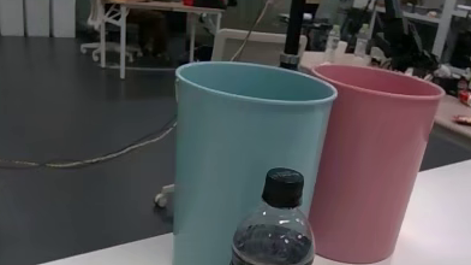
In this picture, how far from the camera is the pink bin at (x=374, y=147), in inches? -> I'd estimate 21.1 in.
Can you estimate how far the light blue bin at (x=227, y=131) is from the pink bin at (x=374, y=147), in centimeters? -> My estimate is 19.0 cm.
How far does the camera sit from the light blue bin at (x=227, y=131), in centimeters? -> Close to 42.6 cm.
